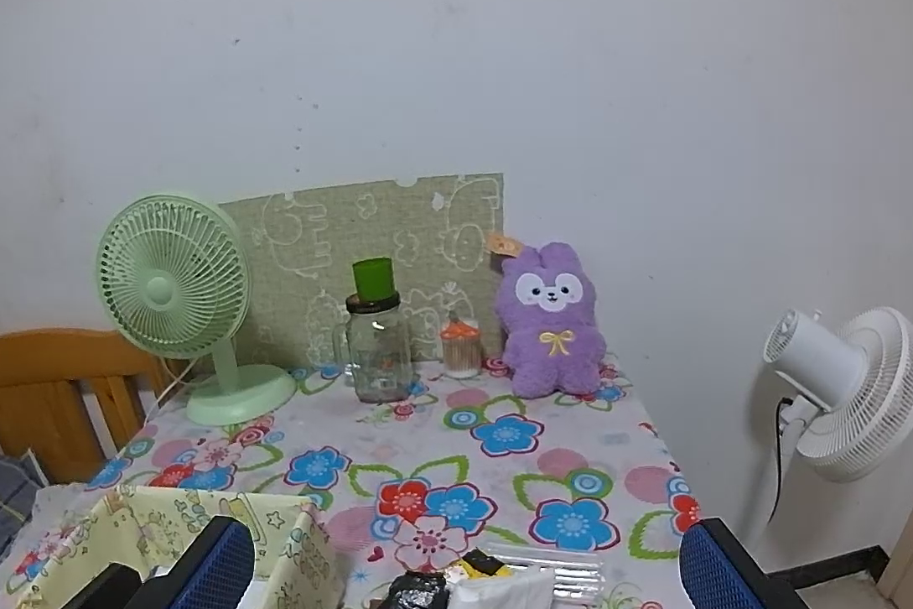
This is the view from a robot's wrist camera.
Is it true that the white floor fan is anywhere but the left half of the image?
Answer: yes
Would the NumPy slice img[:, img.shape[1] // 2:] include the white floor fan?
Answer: yes
